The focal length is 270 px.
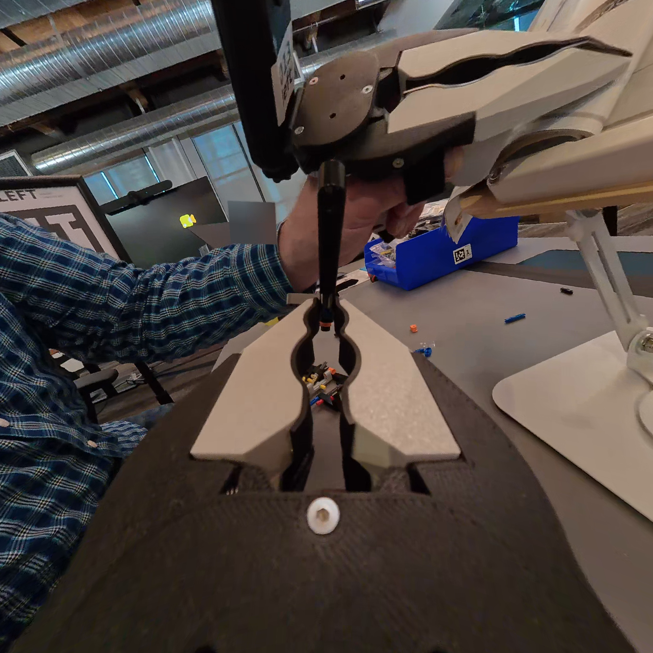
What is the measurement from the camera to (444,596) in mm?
41

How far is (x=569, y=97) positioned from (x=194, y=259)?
298 mm

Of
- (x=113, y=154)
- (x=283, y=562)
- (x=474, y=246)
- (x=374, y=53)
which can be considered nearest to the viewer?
(x=283, y=562)

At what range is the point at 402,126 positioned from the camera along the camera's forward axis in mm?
139

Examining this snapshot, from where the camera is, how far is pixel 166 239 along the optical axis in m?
3.404

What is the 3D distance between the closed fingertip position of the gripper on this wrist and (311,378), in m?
0.237

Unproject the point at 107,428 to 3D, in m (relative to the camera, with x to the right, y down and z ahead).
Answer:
(-0.344, 0.161, 0.431)

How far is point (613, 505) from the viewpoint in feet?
0.490

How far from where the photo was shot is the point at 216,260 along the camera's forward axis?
25.9cm

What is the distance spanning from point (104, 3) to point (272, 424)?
437.0 cm

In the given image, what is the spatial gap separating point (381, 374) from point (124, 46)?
3.697 metres

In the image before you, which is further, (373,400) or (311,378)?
(311,378)

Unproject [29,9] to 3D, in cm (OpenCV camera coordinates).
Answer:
(-196.9, -210.7, 181.8)

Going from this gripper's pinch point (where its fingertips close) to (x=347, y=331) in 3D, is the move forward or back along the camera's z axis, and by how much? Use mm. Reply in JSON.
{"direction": "back", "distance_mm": 47}

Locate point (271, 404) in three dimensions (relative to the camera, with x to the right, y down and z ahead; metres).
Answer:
(-0.015, 0.021, 0.075)

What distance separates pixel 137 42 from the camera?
2.327 meters

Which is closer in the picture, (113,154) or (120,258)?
(120,258)

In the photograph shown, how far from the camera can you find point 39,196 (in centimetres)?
64.6

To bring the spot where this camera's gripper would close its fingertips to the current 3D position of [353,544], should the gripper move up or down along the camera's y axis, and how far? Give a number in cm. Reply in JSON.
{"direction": "down", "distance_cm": 5.1}

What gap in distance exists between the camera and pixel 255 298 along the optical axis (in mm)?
250

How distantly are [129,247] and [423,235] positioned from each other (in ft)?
12.944

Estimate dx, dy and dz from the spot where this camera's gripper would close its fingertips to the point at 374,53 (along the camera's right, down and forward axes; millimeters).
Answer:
(28, -148, 11)

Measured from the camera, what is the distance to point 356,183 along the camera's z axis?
0.550 feet

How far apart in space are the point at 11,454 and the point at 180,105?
15.721 ft

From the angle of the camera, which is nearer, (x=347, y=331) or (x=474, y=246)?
(x=347, y=331)

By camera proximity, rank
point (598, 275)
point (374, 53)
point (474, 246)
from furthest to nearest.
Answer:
point (474, 246), point (598, 275), point (374, 53)

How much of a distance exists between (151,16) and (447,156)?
3576 millimetres
